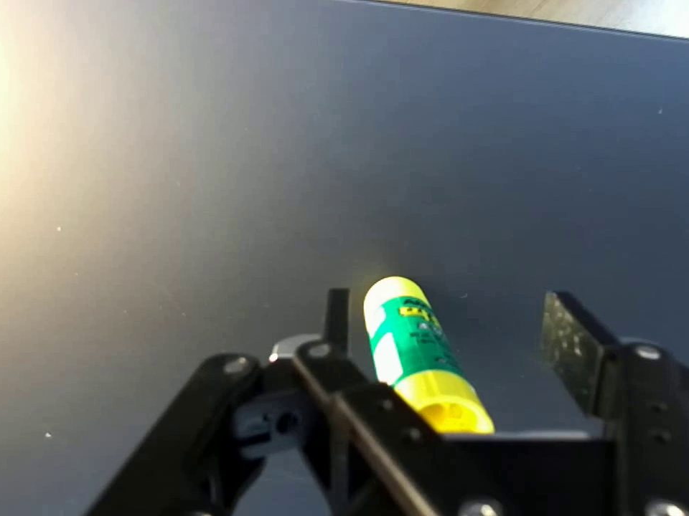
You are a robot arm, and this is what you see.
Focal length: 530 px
closer to viewer the spot at (664, 471) vs the spot at (467, 152) ... spot at (664, 471)
the spot at (7, 43) depth (from camera) (mm) ... 229
the spot at (33, 189) range from camera (mm) ... 245
range to the spot at (680, 441) (mm) ... 85
the spot at (212, 438) depth (from camera) (mm) ... 94
the spot at (80, 446) depth estimate (mm) ... 283
distance from the spot at (212, 438) to the spot at (467, 152) (mm) ... 189
